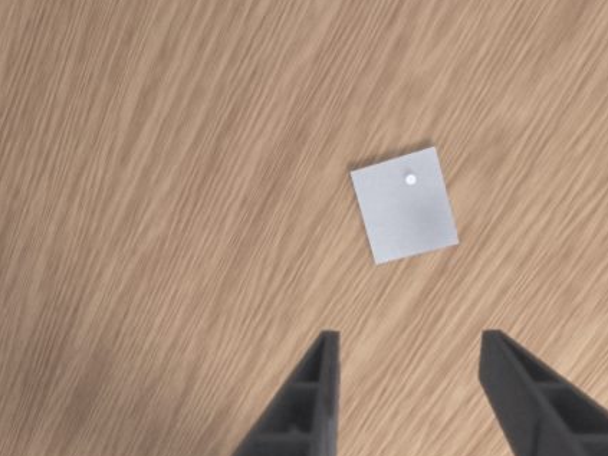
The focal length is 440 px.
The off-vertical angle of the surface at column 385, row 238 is 90°.
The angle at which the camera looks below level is 74°.
